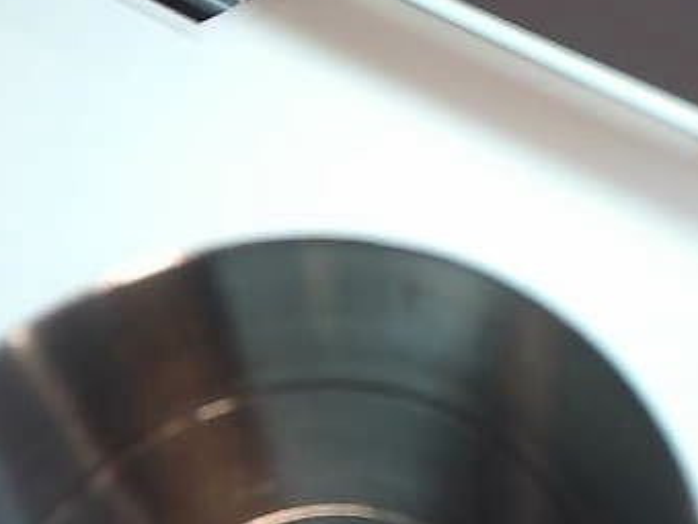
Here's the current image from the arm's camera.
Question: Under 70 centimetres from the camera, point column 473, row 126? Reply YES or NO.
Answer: YES

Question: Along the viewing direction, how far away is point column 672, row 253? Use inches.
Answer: Around 19.4 inches.

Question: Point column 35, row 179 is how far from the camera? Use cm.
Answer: It's about 46.5 centimetres away.

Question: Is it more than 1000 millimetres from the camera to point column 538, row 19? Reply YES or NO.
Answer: NO

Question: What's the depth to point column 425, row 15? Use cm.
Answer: About 65.5 centimetres.

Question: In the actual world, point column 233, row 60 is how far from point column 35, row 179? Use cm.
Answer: The distance is about 15.4 centimetres.

